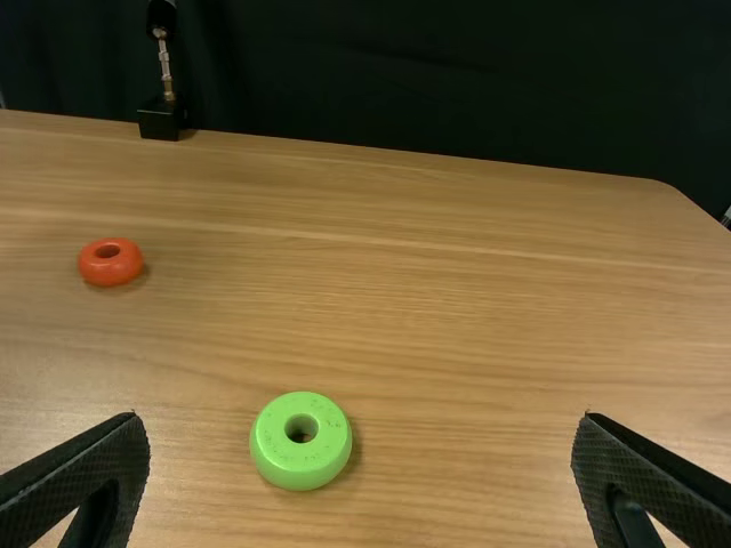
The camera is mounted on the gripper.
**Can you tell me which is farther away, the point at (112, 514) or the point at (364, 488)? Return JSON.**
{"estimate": "point at (364, 488)"}

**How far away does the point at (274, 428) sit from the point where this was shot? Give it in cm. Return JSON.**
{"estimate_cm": 22.8}

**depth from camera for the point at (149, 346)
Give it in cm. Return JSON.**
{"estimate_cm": 28.8}

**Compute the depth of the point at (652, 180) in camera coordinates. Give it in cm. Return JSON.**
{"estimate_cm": 62.9}

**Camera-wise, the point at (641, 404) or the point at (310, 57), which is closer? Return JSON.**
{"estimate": "point at (641, 404)"}

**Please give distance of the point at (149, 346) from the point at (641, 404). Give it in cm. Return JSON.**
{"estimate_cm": 32.9}

